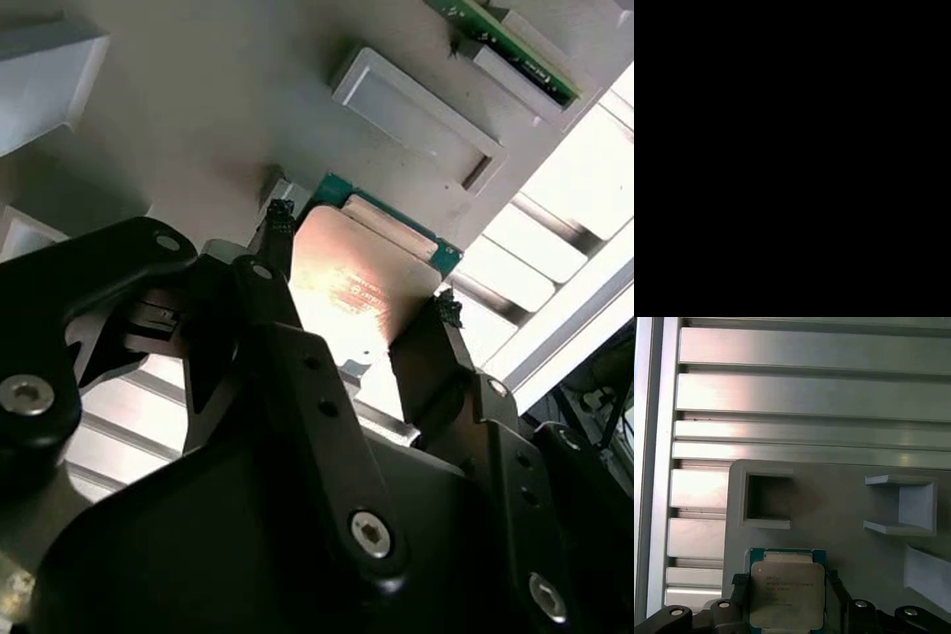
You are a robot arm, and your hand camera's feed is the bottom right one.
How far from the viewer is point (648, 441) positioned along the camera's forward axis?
0.206 meters

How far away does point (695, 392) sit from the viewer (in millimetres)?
211

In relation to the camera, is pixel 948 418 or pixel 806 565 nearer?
pixel 806 565

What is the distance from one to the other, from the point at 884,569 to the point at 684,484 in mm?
172

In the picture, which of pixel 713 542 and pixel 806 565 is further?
pixel 713 542

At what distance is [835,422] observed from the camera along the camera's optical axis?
0.722 feet

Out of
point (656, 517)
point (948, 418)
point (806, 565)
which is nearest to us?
point (806, 565)

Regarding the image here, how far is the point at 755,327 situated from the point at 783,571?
19.5 cm

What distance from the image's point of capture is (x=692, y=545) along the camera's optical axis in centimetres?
20.5

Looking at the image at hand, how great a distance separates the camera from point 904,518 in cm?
20.3

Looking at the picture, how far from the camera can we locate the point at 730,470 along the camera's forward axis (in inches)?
8.12

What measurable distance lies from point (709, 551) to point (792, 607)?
95 mm

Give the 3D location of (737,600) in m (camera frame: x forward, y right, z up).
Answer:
(0.115, -0.025, -0.056)

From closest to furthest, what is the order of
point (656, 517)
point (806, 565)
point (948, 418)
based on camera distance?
point (806, 565) < point (656, 517) < point (948, 418)

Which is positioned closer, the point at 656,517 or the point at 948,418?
the point at 656,517

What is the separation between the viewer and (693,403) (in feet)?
0.692

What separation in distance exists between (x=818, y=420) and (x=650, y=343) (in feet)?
0.504

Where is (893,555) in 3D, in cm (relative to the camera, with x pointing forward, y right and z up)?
(21.0, 7.8, -6.3)

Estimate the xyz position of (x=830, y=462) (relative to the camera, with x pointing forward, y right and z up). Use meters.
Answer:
(0.217, 0.031, 0.011)

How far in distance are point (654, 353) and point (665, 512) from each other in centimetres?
13.4

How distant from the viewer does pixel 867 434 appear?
0.222 metres

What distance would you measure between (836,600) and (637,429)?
0.194 metres

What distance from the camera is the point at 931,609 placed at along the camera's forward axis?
0.694ft
